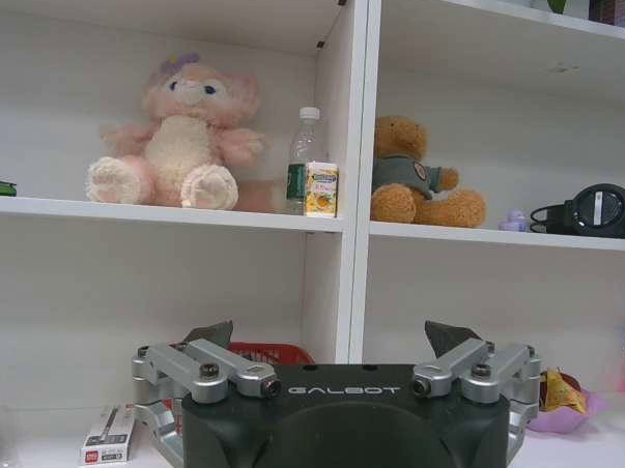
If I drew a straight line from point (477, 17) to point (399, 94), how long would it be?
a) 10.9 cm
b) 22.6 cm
b) 22.6 cm
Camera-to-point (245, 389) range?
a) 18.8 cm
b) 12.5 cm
b) 12.5 cm
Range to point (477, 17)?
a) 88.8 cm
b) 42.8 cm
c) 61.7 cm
c) 61.7 cm
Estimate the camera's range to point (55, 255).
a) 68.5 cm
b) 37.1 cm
a) 68.5 cm
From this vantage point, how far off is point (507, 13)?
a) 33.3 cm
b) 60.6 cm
b) 60.6 cm
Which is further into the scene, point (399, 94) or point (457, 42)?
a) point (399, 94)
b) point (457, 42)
a) point (399, 94)
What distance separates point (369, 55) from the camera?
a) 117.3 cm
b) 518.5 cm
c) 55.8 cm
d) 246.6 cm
c) 55.8 cm
